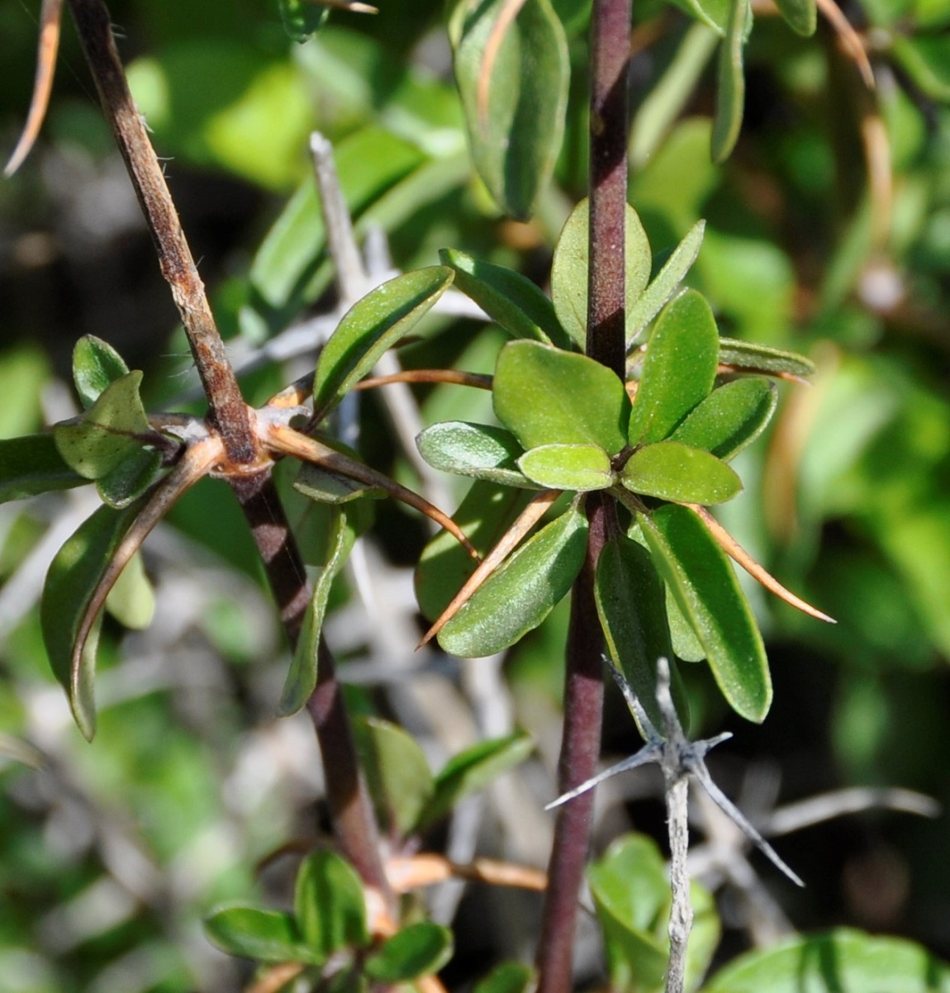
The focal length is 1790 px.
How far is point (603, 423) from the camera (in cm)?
17.4
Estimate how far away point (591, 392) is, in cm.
17.1
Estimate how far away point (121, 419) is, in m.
0.169
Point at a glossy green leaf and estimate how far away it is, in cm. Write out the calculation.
Location: (75, 603)
Endpoints: (83, 734), (99, 507)
Span in the image = √((99 - 83)² + (734 - 507)²) = 228 px
Real span ≈ 2.3 cm
Depth = focal length · real span / span in the image = 1790 · 2.3 / 228 = 18.1 cm
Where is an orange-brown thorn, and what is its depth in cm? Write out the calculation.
Location: (358, 473)
Endpoints: (267, 426), (480, 557)
Span in the image = √((480 - 267)² + (557 - 426)²) = 250 px
Real span ≈ 2.5 cm
Depth = focal length · real span / span in the image = 1790 · 2.5 / 250 = 17.9 cm
